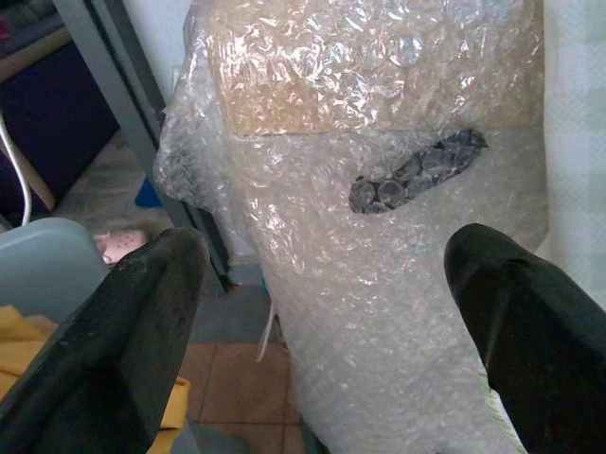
Input: Report the depth value at pixel (x=505, y=195).
Output: 0.145 m
Input: From where the camera stands, is pixel (x=44, y=238) or pixel (x=113, y=37) closer?
Output: pixel (x=44, y=238)
Input: Of pixel (x=517, y=297) and pixel (x=314, y=153), which one is farther from the camera?
Output: pixel (x=314, y=153)
Input: Compute the depth of pixel (x=472, y=176) in camera coordinates.
Output: 0.141 m
Input: Give an estimate of the distance between pixel (x=517, y=297) and pixel (x=314, y=153).
Output: 0.099 m
Input: Can you measure pixel (x=59, y=235) to pixel (x=44, y=238)?
Output: 0.011 m
